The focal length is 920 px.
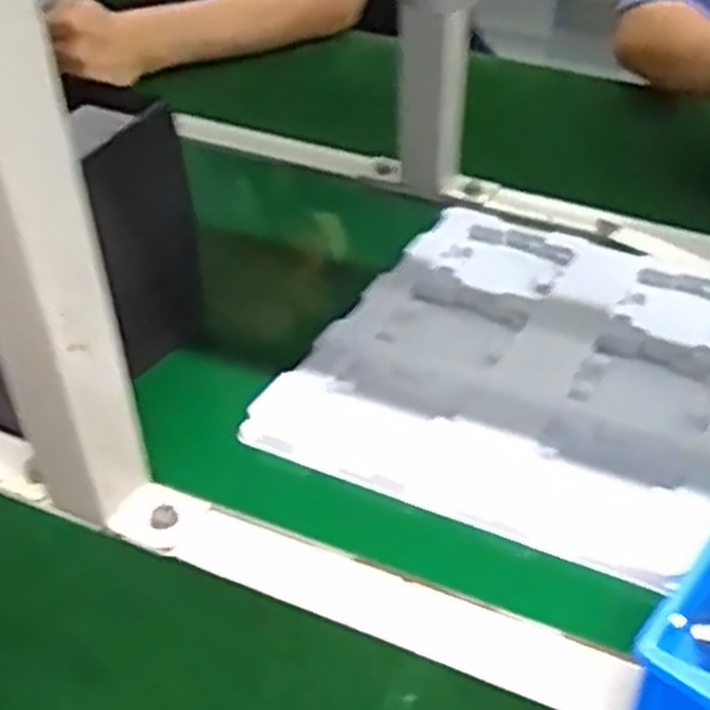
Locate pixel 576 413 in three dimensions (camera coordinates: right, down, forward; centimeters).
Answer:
(14.0, 3.9, 57.7)

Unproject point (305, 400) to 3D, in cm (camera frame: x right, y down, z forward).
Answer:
(-3.0, 3.2, 58.6)

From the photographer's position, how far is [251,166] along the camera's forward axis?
4.258 feet

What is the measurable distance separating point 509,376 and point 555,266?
0.487ft

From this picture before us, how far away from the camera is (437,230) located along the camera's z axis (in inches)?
30.11

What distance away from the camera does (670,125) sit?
0.986m

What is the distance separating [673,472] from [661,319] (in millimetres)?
172

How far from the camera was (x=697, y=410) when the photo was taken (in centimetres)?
57.7

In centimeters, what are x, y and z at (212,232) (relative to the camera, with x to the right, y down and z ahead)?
(-19.3, -15.5, 133.6)

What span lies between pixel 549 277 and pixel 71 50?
1.727 feet

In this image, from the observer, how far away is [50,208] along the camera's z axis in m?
0.416

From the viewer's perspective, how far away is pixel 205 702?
0.410 meters

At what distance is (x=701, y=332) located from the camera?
2.160 feet

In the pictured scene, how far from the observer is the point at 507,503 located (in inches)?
20.37

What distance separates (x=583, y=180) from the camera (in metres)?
1.040

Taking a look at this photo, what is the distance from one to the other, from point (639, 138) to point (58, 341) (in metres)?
0.757

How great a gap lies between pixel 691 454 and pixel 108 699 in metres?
0.358

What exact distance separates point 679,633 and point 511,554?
0.132 meters
